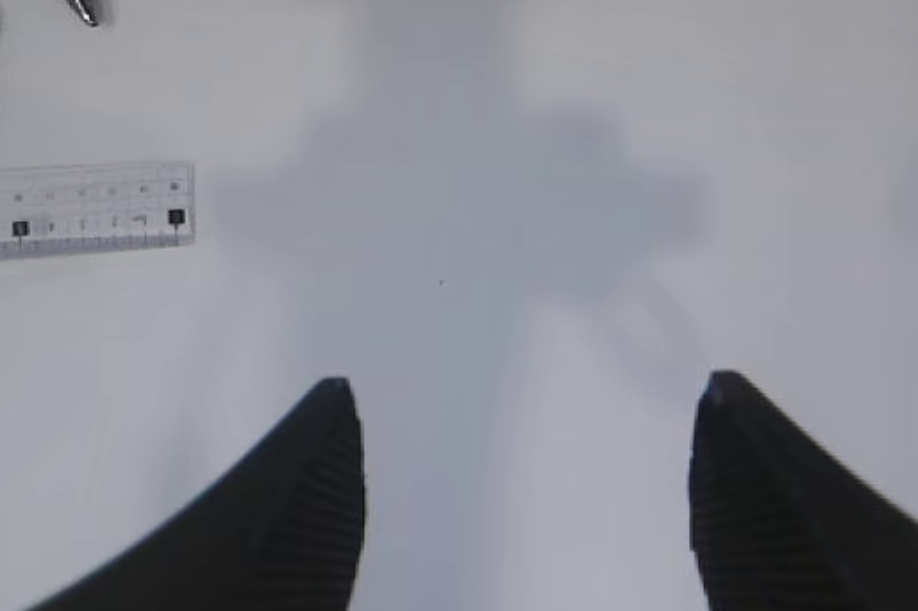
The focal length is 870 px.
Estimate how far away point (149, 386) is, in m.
0.297
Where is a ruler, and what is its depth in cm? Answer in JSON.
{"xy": [118, 206], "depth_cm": 30.2}
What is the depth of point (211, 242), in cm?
30.2
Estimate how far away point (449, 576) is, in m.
0.288
